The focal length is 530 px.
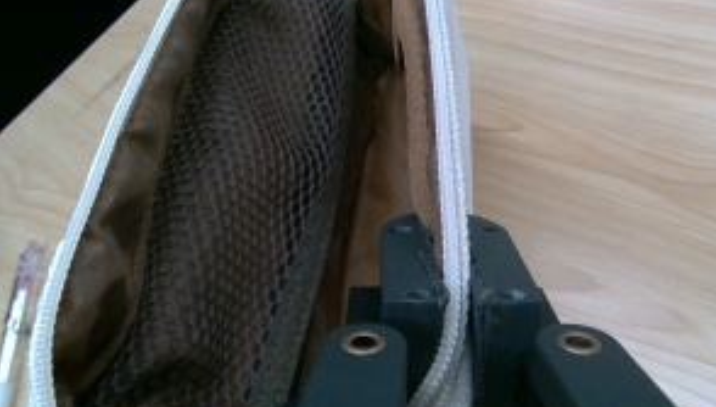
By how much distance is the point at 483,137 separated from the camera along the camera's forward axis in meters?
0.266

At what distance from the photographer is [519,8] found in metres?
0.308

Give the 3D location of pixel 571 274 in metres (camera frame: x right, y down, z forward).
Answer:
(0.087, 0.029, 0.210)

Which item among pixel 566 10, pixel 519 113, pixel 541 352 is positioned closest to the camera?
pixel 541 352

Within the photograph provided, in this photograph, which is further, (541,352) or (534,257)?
(534,257)

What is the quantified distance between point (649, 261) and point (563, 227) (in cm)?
3.7

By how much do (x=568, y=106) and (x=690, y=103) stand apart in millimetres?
53

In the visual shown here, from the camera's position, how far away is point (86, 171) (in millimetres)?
383

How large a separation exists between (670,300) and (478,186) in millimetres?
97

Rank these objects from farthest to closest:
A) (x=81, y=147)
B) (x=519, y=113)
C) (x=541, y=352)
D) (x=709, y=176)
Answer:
(x=81, y=147)
(x=519, y=113)
(x=709, y=176)
(x=541, y=352)

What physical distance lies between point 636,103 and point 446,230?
0.649ft

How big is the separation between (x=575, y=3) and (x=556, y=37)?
28 millimetres

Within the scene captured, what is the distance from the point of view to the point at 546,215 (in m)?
0.229

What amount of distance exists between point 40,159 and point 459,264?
0.418m

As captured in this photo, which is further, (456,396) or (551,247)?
(551,247)

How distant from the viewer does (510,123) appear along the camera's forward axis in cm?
26.5

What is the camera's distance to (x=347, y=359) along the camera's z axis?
0.068 m

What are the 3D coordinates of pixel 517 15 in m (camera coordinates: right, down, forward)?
(0.093, -0.109, 0.306)

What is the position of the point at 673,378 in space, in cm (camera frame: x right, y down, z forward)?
(11.1, 6.2, 17.5)

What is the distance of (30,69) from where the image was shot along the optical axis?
77.2 centimetres

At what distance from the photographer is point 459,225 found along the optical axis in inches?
3.60

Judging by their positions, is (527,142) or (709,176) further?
(527,142)

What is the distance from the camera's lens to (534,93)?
10.61 inches
